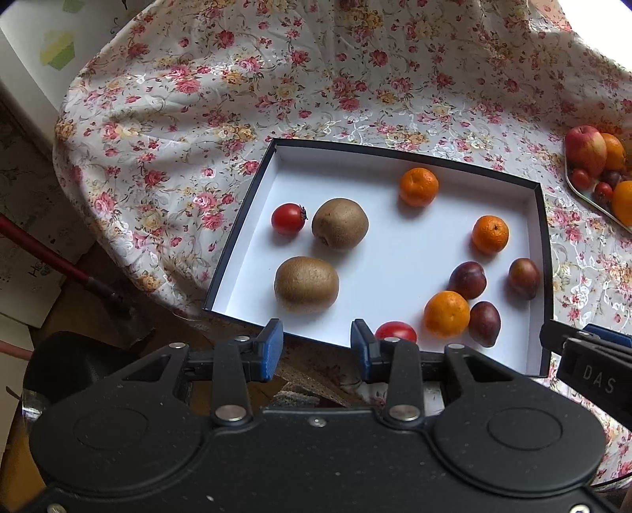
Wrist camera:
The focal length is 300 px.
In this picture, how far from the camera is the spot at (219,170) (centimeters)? 36.5 centimetres.
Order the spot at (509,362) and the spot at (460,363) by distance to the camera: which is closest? The spot at (460,363).
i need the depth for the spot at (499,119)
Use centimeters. 36.6 centimetres.
